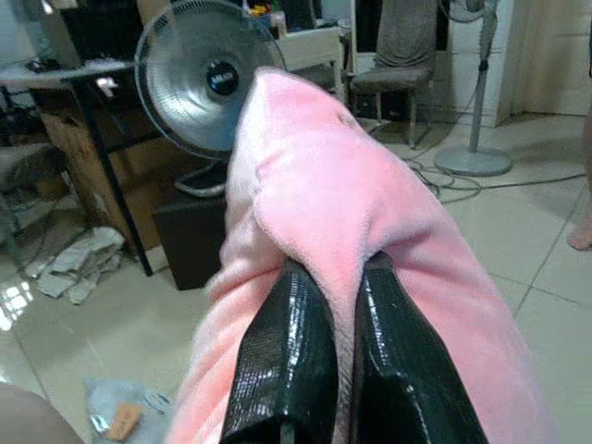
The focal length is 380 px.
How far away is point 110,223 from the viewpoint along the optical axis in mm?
1394

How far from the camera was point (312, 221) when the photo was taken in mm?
84

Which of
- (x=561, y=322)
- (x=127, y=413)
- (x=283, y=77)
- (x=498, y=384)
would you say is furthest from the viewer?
(x=561, y=322)

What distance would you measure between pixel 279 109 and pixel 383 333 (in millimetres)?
135

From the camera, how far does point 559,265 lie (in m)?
1.109

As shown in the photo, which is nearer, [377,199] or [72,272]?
[377,199]

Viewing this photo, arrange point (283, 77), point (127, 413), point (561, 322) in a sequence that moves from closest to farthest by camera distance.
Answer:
1. point (283, 77)
2. point (127, 413)
3. point (561, 322)

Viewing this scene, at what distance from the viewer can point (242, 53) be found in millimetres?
1084

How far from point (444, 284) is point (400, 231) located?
0.026m

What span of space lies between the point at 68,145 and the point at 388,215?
5.174ft

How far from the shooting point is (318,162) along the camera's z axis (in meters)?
0.118

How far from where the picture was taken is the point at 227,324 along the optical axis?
12.4 cm

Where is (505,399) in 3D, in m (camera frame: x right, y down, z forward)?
(0.053, 0.046, 0.097)

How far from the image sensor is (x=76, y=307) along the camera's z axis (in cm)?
116.0

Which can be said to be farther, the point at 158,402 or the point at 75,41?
the point at 75,41

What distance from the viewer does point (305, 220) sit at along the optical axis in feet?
0.279

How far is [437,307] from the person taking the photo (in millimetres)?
105

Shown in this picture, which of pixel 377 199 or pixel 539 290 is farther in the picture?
pixel 539 290

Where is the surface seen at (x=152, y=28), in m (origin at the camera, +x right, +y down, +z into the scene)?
(-0.378, -0.495, 0.967)

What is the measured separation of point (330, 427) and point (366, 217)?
1.79 inches

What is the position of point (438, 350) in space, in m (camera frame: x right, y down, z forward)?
(0.023, 0.021, 0.063)

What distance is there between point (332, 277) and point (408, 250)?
0.041 m
